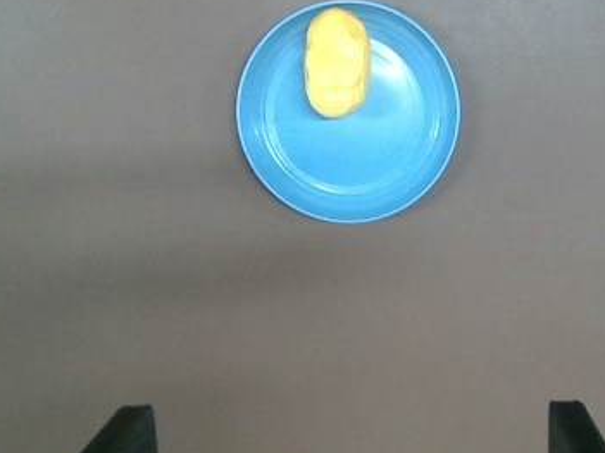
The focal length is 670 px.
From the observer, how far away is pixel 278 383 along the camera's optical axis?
675 millimetres

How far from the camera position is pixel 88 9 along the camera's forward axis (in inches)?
24.21

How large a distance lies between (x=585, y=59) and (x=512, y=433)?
37.2 centimetres

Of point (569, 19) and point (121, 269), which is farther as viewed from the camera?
point (121, 269)

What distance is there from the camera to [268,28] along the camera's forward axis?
0.601m

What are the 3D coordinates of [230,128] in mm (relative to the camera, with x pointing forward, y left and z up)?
(625, 65, 91)

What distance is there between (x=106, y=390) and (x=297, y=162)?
0.972 ft

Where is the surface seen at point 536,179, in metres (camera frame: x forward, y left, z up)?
(0.601, -0.219, 0.043)

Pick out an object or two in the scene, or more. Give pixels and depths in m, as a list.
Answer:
- plate [393,161]: 0.606 m
- potato [336,64]: 0.542 m

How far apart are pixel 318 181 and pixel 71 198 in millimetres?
232

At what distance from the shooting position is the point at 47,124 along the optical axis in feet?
2.112

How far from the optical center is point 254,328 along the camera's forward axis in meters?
0.665

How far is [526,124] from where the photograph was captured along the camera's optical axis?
59.0cm

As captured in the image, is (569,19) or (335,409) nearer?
(569,19)

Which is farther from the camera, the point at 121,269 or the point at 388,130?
the point at 121,269

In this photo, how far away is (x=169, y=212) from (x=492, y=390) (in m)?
0.355

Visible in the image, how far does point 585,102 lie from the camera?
0.579 metres

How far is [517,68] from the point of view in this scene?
0.580 metres
